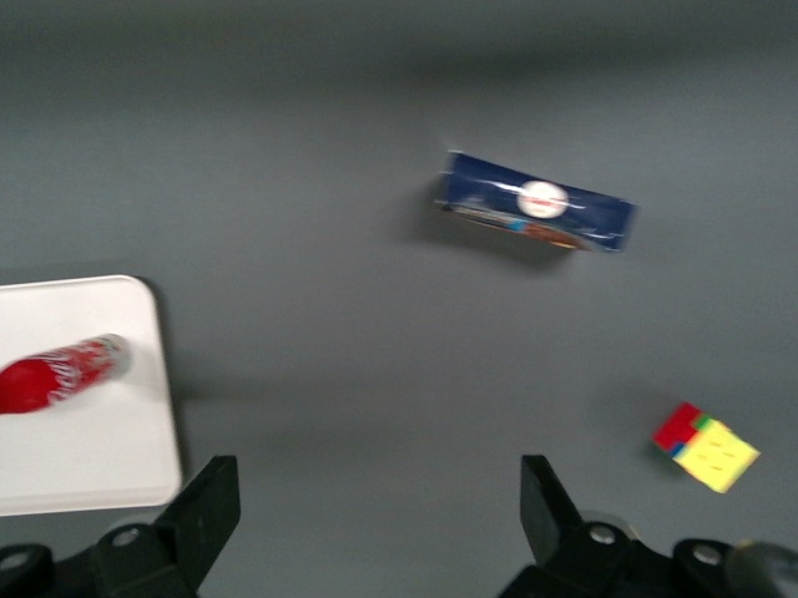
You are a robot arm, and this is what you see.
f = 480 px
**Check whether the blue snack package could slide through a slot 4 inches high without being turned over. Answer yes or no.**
No.

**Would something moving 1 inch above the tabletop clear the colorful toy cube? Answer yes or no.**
No.

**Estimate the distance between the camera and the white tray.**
21.6 inches.

